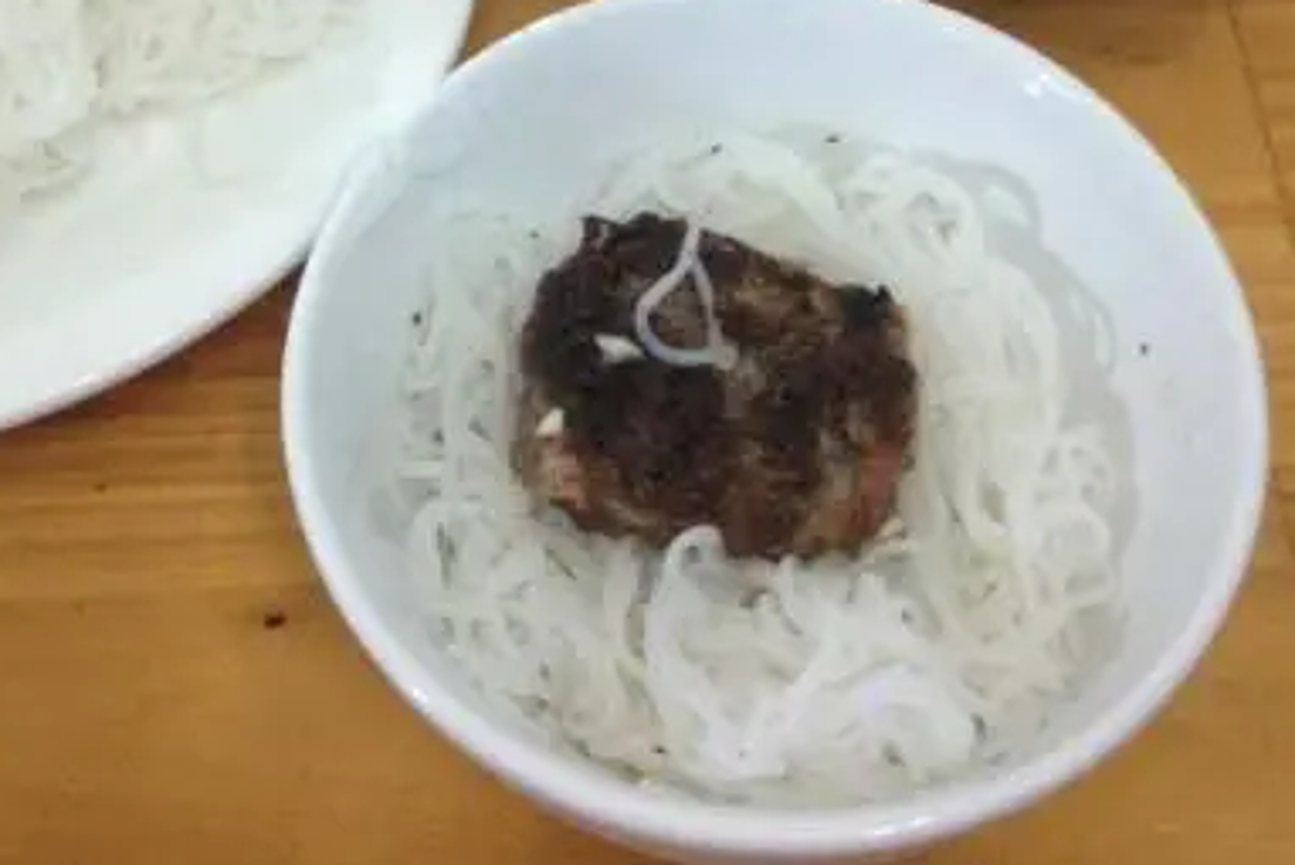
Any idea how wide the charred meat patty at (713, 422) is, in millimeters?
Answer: 53 mm.
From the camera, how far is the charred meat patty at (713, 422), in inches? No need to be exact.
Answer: 18 in.
